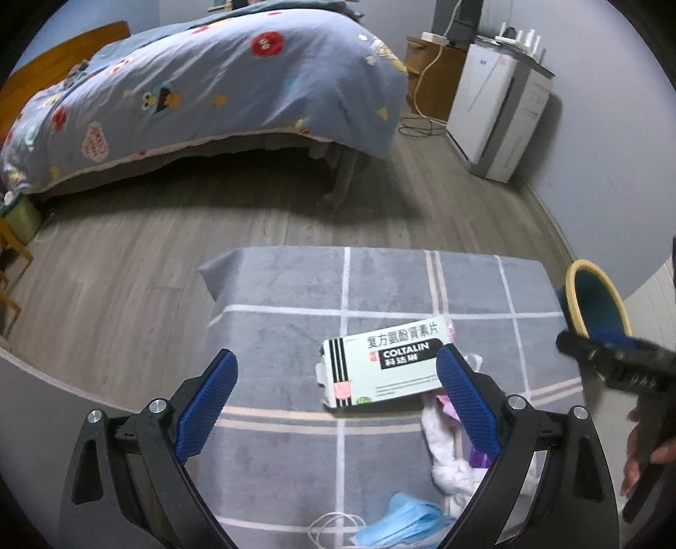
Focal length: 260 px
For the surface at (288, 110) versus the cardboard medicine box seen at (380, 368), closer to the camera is the cardboard medicine box seen at (380, 368).
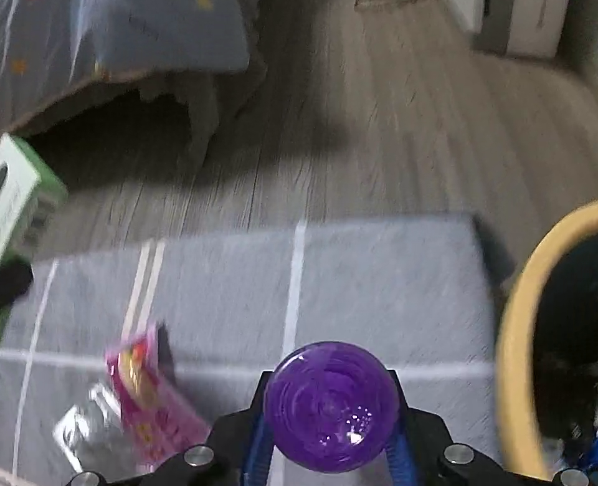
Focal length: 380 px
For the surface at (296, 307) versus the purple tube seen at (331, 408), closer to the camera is the purple tube seen at (331, 408).
